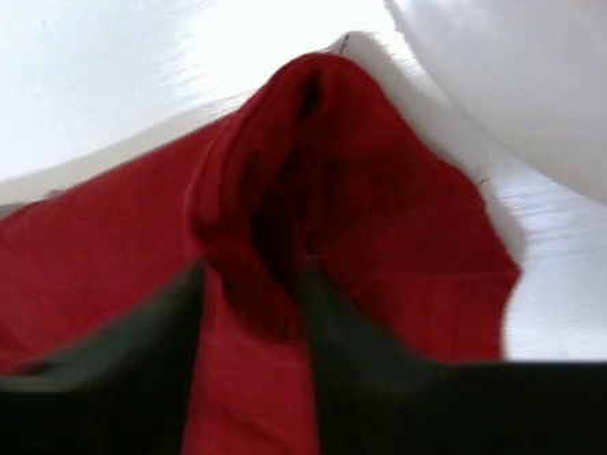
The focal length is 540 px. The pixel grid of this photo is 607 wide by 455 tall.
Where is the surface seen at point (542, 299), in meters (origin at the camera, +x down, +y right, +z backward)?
(0.022, 0.074, -0.171)

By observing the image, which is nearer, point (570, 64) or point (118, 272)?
point (570, 64)

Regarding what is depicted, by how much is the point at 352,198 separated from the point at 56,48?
13.0cm

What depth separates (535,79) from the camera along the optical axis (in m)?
0.14

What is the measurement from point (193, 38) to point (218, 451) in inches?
6.80

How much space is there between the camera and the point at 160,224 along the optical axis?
20.0 centimetres

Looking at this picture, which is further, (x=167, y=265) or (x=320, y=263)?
(x=167, y=265)

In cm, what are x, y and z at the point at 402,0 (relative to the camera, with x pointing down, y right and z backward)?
(-6.2, 2.7, -14.4)

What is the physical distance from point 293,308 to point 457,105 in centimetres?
8.0

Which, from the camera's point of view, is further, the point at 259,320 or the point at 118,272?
the point at 118,272

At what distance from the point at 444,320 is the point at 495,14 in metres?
0.10

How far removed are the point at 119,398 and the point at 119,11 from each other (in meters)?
0.15

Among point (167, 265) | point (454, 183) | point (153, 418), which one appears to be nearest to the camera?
point (153, 418)

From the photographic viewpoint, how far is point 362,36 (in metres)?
0.15

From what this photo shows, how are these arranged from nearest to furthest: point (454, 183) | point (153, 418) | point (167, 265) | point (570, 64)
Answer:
point (153, 418) → point (570, 64) → point (454, 183) → point (167, 265)

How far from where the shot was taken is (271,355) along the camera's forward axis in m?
0.21

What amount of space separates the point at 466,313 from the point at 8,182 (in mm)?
214

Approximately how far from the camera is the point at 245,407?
22.2 centimetres

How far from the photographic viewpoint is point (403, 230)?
0.548 feet

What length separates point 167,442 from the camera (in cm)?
10.6

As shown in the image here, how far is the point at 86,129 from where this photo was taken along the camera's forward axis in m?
0.21

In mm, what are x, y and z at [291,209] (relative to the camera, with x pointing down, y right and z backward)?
(-6, -4, -172)

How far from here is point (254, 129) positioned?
14.9 centimetres
